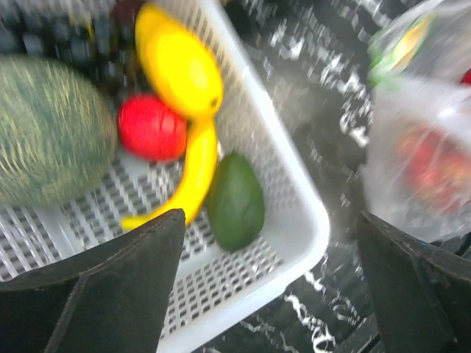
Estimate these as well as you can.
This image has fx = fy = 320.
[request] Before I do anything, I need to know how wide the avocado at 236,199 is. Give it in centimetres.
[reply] 5.6
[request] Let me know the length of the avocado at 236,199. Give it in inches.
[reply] 3.6
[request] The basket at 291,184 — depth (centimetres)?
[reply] 27.5
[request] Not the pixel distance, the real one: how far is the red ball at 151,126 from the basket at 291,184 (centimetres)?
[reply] 13.6
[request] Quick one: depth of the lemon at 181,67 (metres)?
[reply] 0.269
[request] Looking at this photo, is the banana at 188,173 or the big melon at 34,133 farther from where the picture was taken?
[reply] banana
